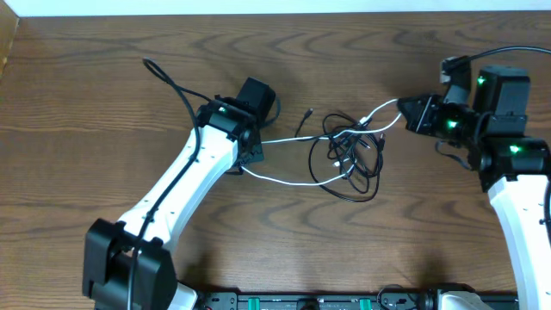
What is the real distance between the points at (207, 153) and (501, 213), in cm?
37.5
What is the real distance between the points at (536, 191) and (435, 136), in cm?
20.9
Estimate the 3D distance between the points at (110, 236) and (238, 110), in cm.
23.7
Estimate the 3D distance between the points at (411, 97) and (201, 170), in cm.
40.2
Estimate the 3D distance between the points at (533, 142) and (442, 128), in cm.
13.9
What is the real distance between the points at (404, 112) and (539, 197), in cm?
28.5
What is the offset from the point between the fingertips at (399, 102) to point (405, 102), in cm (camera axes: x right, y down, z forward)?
0.4, 0.3, -2.0
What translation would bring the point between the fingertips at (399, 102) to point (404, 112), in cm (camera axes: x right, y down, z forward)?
0.1, 2.1, -2.1
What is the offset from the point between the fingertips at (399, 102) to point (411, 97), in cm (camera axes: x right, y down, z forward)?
1.1, -0.3, -3.2
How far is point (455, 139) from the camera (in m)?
0.596
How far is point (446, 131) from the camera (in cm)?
60.6
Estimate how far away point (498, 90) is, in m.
0.511
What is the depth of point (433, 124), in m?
0.625
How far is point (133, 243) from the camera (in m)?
0.446
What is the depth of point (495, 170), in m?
0.485
